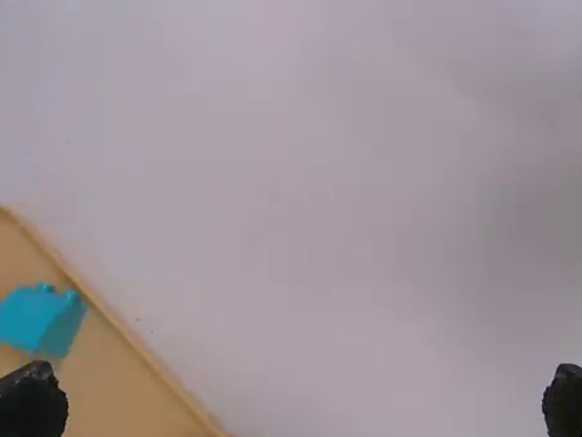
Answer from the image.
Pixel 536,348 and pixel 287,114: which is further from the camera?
pixel 287,114
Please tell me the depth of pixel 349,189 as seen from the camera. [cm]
29.6 cm
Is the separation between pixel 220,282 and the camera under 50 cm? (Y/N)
Y
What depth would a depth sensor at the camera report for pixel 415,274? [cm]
27.7 cm
